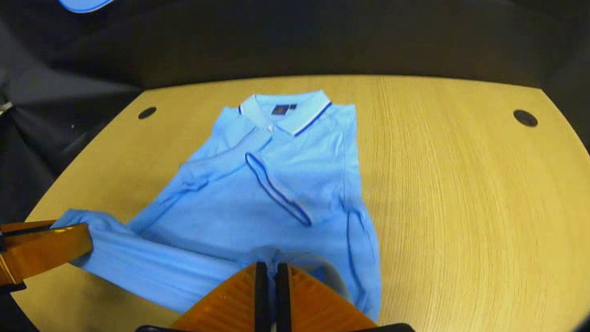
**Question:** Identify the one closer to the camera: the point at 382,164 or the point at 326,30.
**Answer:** The point at 382,164

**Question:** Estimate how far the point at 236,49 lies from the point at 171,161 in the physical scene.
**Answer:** 29.3 cm

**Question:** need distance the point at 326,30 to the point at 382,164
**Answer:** 29.3 cm

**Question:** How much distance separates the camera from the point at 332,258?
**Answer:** 25.3 cm

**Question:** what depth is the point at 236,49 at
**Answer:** 48.3 cm

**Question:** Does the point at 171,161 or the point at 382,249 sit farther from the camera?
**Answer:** The point at 171,161

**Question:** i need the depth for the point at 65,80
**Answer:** 52.4 cm

